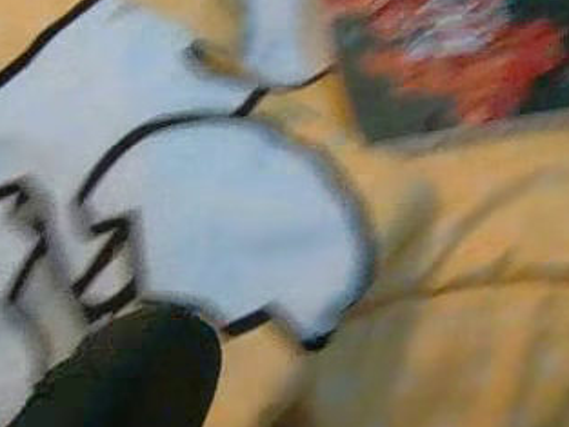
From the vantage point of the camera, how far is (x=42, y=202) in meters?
0.31

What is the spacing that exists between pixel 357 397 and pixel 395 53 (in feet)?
0.59

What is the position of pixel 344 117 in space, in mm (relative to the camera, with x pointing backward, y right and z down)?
(-363, 30, -46)

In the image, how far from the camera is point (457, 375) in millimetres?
296

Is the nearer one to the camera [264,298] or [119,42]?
[264,298]

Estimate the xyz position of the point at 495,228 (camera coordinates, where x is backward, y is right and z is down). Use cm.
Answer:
(-31.0, 9.0, 0.6)

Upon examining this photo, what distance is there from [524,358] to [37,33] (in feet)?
0.83

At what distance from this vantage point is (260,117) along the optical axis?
1.032 feet

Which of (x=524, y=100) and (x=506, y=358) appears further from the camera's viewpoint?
(x=524, y=100)

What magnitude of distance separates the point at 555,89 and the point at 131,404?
320 millimetres

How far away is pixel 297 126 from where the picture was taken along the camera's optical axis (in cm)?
31.5

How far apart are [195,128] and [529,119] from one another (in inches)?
6.06

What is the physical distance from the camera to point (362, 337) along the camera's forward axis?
0.30 meters

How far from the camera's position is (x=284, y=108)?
32.1 cm

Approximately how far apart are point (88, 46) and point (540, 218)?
20.8cm

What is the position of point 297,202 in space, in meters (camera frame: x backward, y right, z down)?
(-0.292, 0.006, -0.003)

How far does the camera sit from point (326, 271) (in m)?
0.28

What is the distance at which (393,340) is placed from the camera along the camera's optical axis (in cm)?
30.0

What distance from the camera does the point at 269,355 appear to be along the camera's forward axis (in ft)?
0.87

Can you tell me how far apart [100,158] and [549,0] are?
24.7cm
